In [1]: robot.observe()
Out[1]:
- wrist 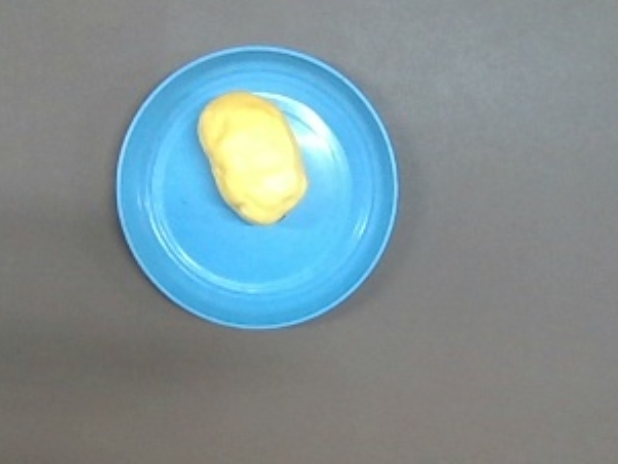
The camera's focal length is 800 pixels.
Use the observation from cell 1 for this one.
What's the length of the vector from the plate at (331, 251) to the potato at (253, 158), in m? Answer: about 0.097m
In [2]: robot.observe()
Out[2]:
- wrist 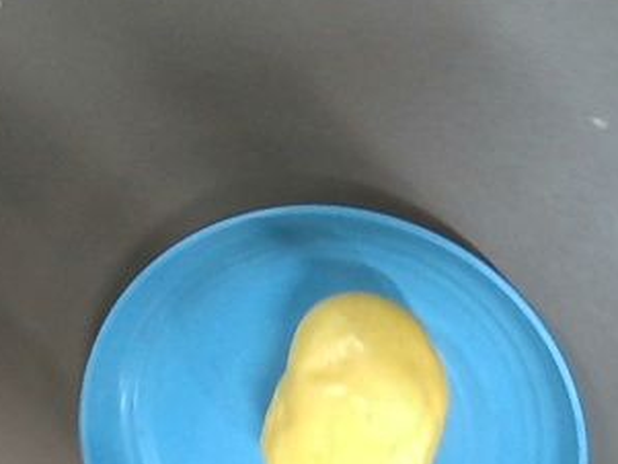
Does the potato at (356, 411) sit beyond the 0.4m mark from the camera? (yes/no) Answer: no
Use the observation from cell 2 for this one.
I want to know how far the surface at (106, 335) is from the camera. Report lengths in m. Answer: about 0.314m
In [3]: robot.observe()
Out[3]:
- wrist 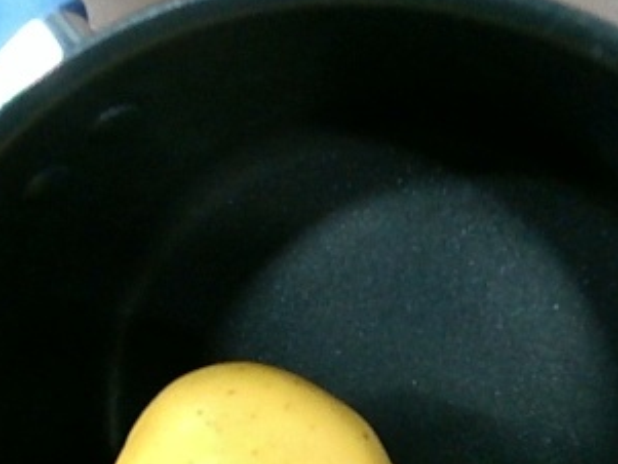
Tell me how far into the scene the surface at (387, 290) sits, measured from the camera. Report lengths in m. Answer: about 0.197m
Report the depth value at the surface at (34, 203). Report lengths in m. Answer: about 0.147m
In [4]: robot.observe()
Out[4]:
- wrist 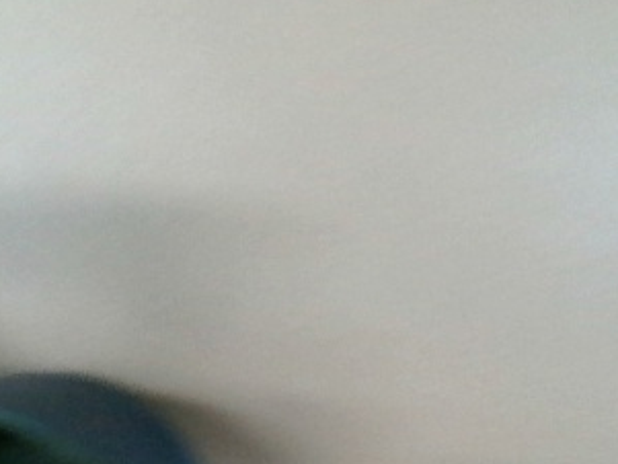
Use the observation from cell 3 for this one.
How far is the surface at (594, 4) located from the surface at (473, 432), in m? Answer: about 0.103m
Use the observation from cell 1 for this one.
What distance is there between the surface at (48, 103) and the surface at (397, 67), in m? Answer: about 0.249m
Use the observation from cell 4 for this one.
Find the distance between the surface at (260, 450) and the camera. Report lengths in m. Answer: about 0.322m
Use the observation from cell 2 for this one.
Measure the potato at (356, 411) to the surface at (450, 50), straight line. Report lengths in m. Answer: about 0.131m
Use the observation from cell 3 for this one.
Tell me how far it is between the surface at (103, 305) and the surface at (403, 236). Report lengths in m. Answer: about 0.077m
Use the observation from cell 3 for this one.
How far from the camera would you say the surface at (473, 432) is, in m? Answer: about 0.191m
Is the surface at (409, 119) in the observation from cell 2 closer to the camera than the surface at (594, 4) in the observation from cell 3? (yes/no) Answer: no
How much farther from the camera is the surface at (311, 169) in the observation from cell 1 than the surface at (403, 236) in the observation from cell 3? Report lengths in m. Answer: 0.377m
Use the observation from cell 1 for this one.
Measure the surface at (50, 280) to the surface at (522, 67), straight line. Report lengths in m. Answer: about 0.375m
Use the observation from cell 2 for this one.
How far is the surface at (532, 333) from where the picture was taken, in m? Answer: about 0.290m
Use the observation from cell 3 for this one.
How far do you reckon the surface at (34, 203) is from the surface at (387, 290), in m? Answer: about 0.088m
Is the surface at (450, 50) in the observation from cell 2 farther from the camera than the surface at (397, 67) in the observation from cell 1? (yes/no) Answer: no
